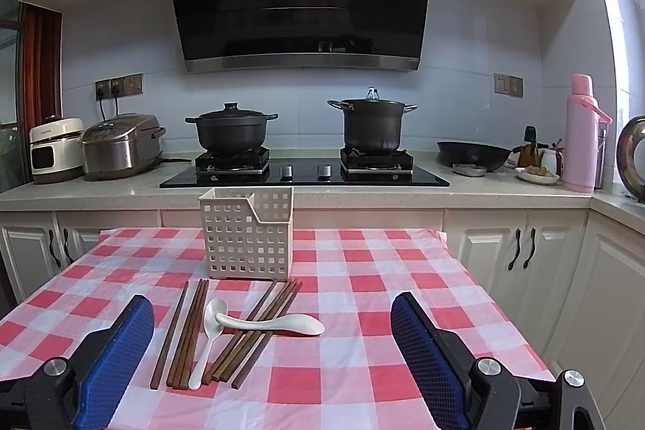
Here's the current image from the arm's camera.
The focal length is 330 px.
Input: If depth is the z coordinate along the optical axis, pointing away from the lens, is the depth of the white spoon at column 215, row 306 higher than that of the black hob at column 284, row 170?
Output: no
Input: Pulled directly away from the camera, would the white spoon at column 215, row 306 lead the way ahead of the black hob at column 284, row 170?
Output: no
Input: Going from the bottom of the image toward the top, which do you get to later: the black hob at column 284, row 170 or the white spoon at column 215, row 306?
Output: the black hob
